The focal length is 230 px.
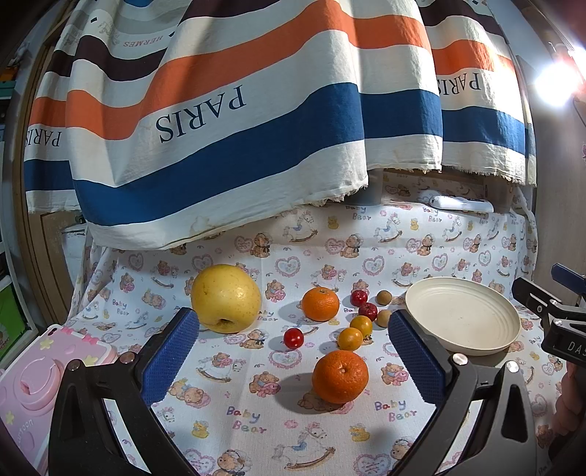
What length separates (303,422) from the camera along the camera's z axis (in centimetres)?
14.6

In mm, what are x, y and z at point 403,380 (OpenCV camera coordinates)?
(113, 137, 177)

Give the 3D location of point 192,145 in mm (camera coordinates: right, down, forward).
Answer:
(-124, -123, 241)

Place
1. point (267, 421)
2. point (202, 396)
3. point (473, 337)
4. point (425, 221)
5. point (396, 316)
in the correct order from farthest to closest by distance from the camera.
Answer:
point (425, 221), point (473, 337), point (202, 396), point (267, 421), point (396, 316)

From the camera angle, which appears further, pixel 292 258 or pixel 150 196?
pixel 292 258

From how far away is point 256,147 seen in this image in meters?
0.238

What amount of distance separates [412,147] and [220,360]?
0.346 m

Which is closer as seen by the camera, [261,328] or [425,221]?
[261,328]

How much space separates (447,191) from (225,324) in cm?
51.4

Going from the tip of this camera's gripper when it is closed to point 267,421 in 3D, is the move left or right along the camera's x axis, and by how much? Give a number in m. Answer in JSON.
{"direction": "left", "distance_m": 0.020}

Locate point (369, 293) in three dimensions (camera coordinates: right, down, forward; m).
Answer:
(0.123, 0.078, 0.337)

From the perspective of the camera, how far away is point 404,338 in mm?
87

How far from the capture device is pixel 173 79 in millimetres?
200

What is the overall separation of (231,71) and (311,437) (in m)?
0.397

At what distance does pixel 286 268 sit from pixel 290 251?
0.027m

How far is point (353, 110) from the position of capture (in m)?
0.189

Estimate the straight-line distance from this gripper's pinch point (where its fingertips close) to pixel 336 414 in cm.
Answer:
12.0

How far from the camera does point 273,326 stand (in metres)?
0.284

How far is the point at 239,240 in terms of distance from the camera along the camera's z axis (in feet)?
1.058

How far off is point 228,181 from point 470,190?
53.9 centimetres

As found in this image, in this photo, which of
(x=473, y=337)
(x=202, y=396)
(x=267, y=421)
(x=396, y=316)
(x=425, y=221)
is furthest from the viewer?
(x=425, y=221)

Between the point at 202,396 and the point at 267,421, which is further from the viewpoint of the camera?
the point at 202,396

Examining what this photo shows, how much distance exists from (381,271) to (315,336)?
15.2 cm

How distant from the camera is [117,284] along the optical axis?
0.305m

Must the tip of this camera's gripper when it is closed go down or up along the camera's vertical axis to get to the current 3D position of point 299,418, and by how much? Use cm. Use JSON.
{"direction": "down", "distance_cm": 11.4}

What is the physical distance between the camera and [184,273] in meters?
0.329

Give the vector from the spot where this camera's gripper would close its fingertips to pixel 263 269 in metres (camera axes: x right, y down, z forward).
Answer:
(-0.043, 0.002, 0.202)
